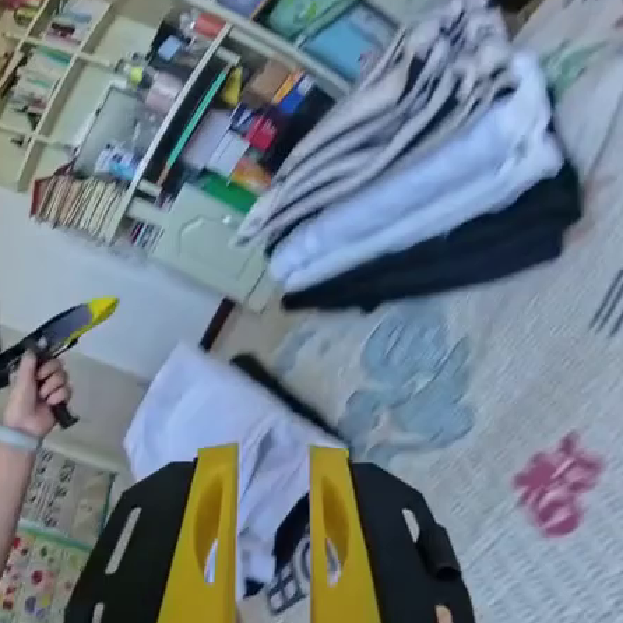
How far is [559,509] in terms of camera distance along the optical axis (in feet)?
0.55

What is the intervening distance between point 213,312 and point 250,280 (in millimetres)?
670

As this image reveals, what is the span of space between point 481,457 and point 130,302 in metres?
2.67

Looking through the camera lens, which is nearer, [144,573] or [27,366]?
[144,573]

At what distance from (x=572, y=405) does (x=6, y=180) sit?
117.29 inches

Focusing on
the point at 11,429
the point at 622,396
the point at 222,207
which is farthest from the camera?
the point at 222,207

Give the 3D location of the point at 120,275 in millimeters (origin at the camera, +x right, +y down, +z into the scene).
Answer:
(-1223, -297, 2471)

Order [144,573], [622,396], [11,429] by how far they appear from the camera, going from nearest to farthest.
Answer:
[144,573] < [622,396] < [11,429]

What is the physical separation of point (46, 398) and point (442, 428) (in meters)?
0.44

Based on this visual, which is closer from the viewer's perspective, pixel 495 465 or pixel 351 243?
pixel 495 465

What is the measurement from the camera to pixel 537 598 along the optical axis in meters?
0.14

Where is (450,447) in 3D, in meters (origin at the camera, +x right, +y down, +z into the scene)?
(0.096, 0.086, 0.247)

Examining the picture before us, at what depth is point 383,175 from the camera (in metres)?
0.32

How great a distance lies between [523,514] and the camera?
180mm

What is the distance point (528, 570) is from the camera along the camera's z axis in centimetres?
15.8

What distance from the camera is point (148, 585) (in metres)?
0.06

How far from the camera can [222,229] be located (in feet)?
6.63

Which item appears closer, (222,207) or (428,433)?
(428,433)

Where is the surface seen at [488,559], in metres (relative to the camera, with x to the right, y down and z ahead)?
(0.105, 0.129, 0.179)

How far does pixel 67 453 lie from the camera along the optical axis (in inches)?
67.36

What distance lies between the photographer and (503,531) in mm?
182

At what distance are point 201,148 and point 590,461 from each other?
7.254 ft

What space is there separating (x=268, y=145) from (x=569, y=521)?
2294 mm
